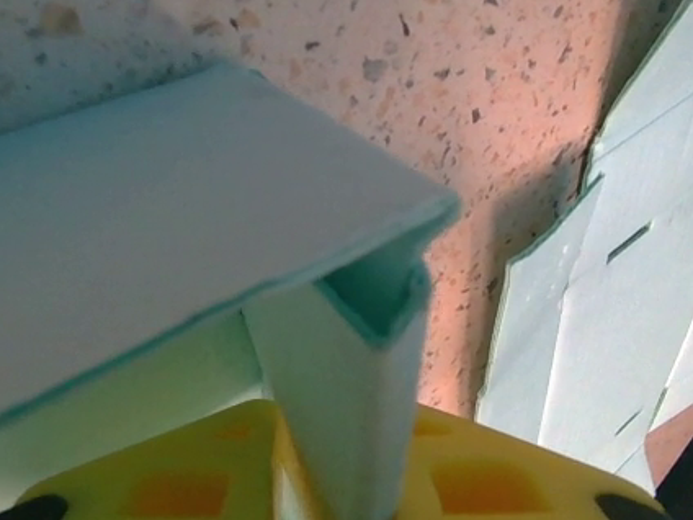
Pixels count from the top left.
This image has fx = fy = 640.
Up or down in my own frame, to aim at the paper box near (120, 265)?
a: down b: up
b

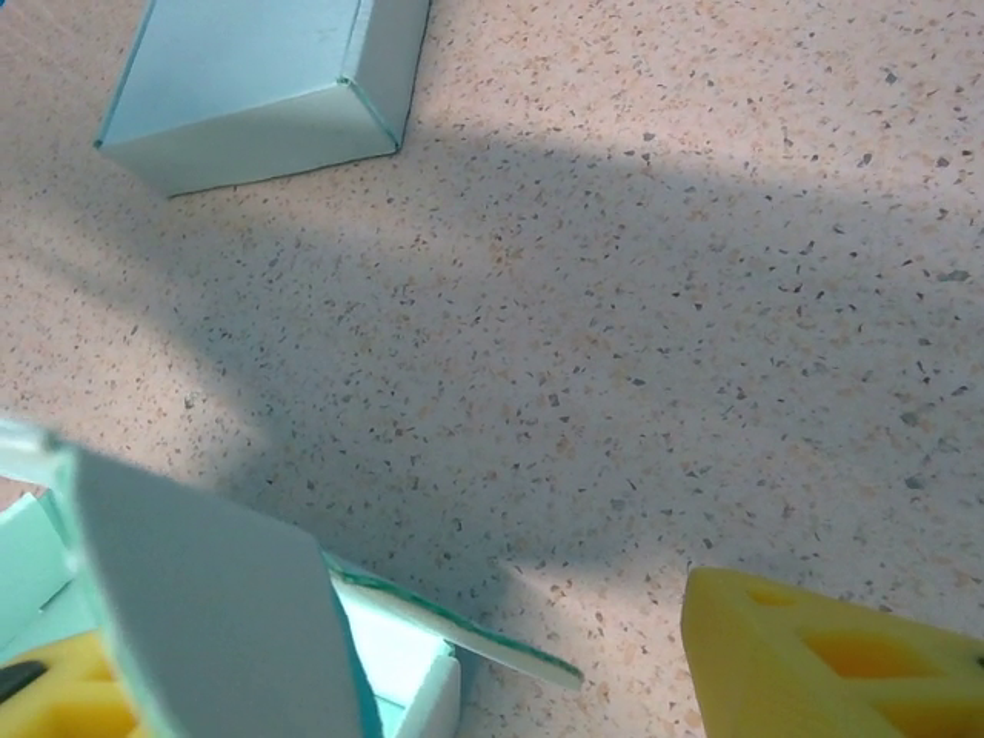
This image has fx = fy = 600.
Up or down in my own frame, to aim at the closed box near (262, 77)?
a: up b: down
a

